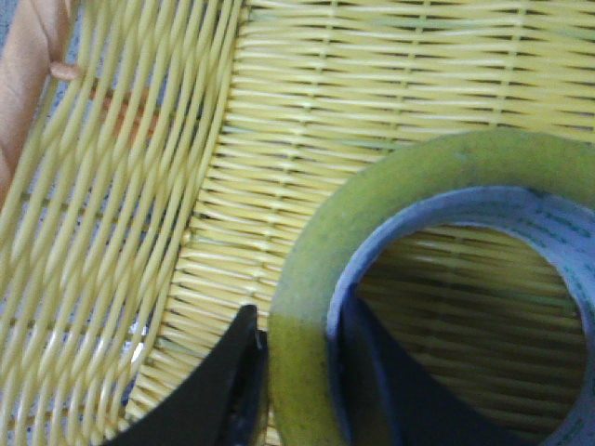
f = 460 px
Checking: how far is the spot at <576, 191> from my camera right now in centimetres? Format: JSON
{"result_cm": 10.1}

In terms of distance to the camera, which is greater: the spot at <347, 282> or the spot at <229, 304>? Format: JSON
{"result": "spot at <229, 304>"}

What depth would a depth sensor at the camera report for the spot at <221, 135> in centimetres? Format: JSON
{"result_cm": 18.7}

